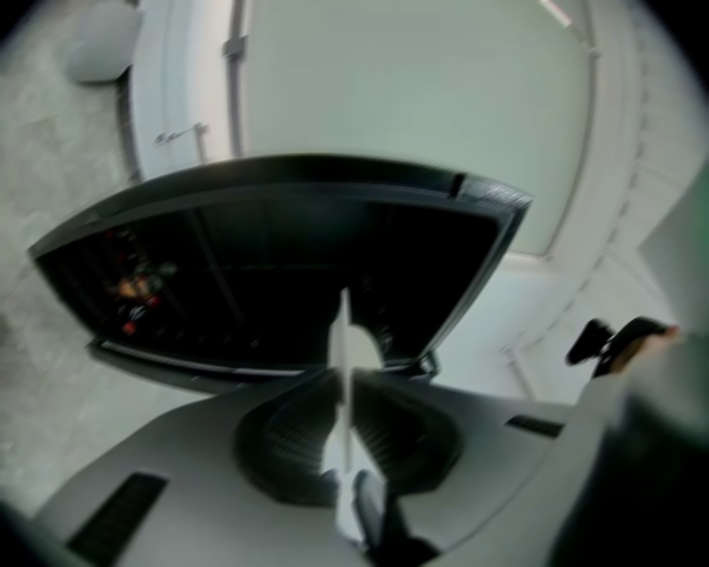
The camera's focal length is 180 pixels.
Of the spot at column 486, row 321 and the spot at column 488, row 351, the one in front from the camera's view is the spot at column 486, row 321.
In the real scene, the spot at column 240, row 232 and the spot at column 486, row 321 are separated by one hundred forty-six centimetres, point to point.
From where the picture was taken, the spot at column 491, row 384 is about one hundred twenty-nine centimetres away.
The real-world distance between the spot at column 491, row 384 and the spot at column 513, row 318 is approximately sixty-five centimetres.
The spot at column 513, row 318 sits one hundred sixteen centimetres from the camera.
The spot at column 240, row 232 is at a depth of forty-one centimetres.
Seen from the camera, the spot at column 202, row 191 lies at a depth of eleven centimetres.
